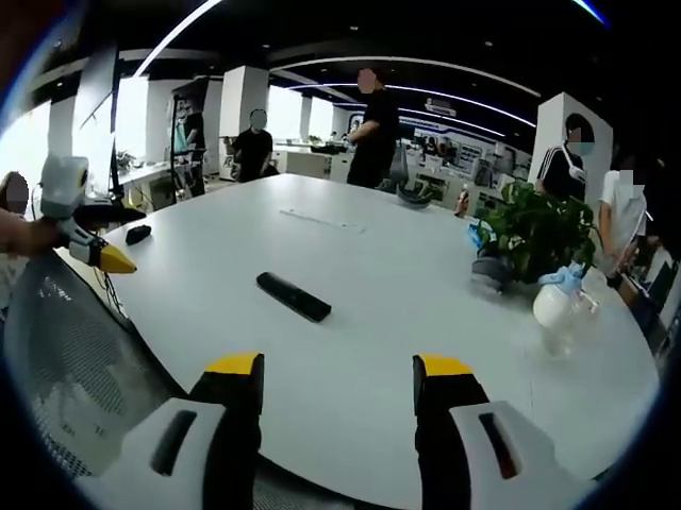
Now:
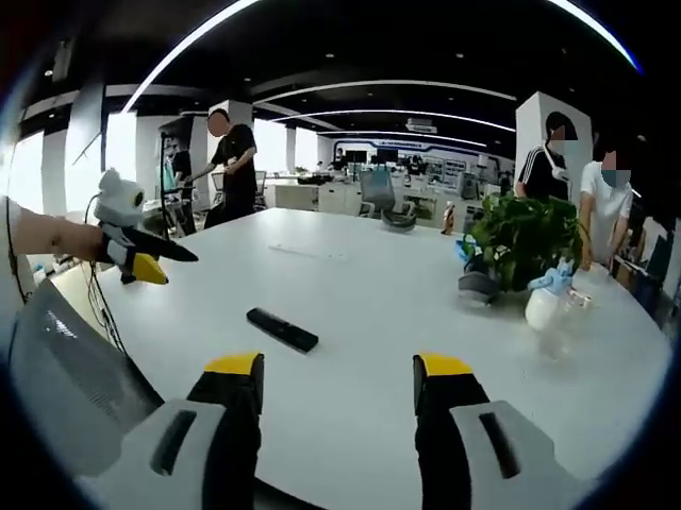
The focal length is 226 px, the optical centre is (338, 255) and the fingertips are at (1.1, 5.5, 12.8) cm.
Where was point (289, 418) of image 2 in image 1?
[296, 391]
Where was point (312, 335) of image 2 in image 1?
[324, 304]
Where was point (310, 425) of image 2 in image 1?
[319, 398]
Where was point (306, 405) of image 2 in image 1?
[317, 377]
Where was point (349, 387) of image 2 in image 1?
[360, 360]
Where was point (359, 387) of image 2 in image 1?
[370, 361]
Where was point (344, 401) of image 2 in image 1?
[354, 374]
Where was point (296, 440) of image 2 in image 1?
[304, 414]
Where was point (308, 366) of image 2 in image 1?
[319, 336]
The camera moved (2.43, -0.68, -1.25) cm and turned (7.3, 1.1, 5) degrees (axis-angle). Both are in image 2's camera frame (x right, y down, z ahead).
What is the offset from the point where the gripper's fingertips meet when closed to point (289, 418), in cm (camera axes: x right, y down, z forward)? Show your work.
Same point in image 1: (296, 391)
Lens distortion: too large to triangulate
Depth by eye: about 22.4 cm
Right of the camera: about -6.2 cm
Down from the camera: about 20.6 cm
From the fingertips = (right, down, depth) - fingertips = (-6.2, 20.6, 22.4) - (1.1, 5.5, 12.8) = (-7.3, 15.1, 9.6) cm
If I closed now, would that point be between the fingertips? no
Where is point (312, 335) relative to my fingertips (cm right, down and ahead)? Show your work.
Same point in image 1: (324, 304)
Lens distortion: too large to triangulate
Depth by eye: about 36.5 cm
Right of the camera: about -4.5 cm
Down from the camera: about 13.6 cm
From the fingertips = (right, down, depth) - fingertips = (-4.5, 13.6, 36.5) - (1.1, 5.5, 12.8) = (-5.6, 8.1, 23.7) cm
If I closed now, would that point be between the fingertips? no
